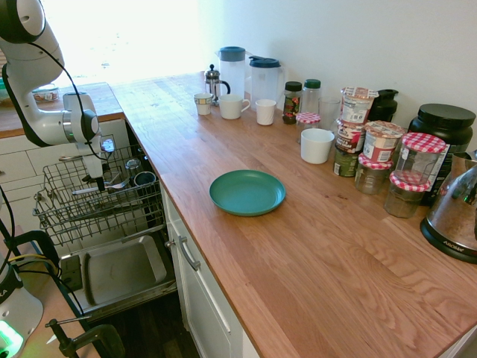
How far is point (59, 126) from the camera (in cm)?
80.2
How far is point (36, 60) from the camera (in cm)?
61.7
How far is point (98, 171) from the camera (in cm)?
92.9
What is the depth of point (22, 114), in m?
0.747
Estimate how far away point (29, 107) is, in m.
0.741
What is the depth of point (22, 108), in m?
0.732
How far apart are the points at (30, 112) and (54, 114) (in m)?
0.063
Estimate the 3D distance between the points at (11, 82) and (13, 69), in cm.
4.2
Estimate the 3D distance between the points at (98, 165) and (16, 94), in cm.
29.2
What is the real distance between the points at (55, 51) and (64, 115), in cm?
21.7
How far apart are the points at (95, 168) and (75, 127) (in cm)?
15.9
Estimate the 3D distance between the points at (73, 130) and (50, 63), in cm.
21.6
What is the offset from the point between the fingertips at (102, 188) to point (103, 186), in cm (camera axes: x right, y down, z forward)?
0.9, -0.9, -1.4
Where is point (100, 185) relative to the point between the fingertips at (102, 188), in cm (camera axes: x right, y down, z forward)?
0.4, -1.2, -2.0
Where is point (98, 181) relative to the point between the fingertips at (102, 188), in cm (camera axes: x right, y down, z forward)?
0.0, -2.5, -3.4
